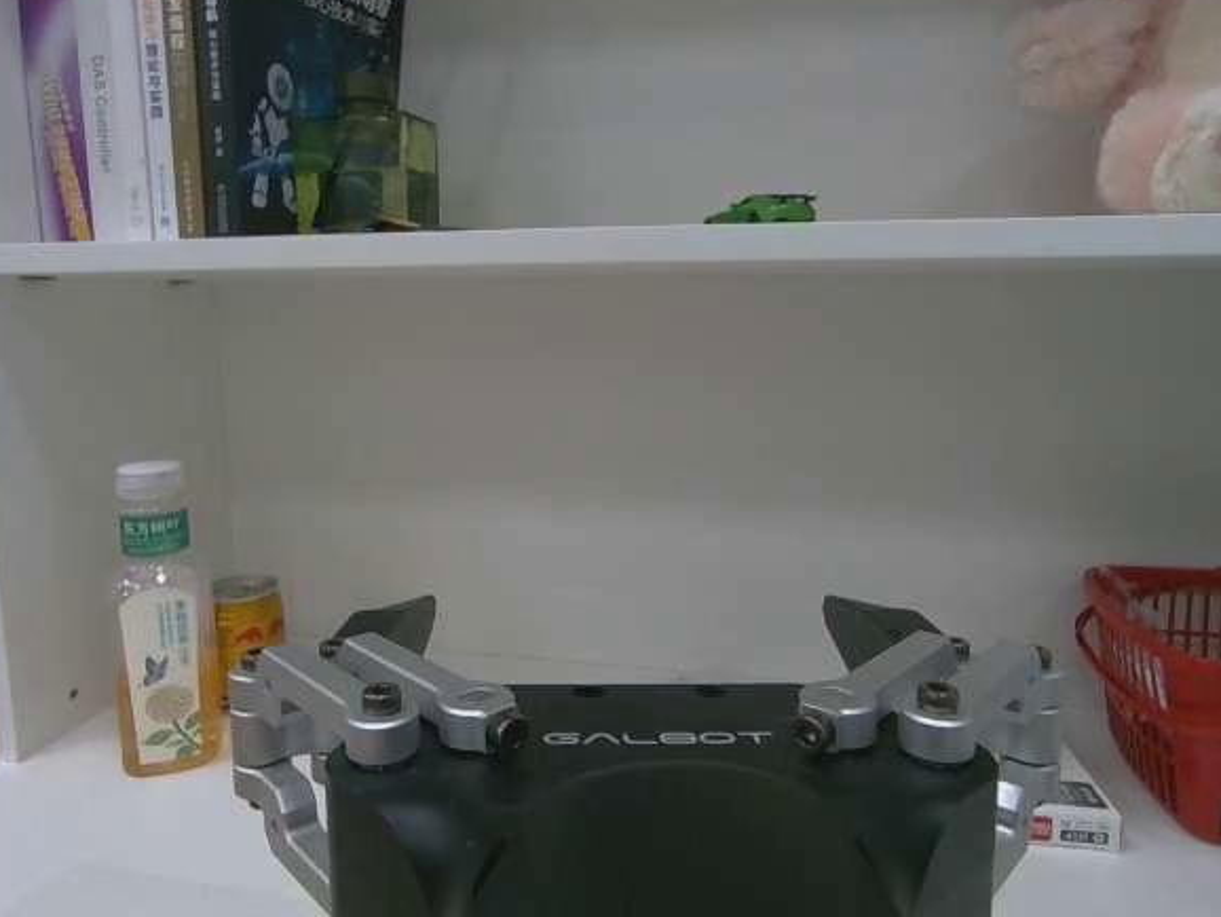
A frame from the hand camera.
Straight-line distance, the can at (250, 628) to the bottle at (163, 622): 9.2 cm.
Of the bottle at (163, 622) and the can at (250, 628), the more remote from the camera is the can.
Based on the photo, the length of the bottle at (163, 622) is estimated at 20.6 cm.
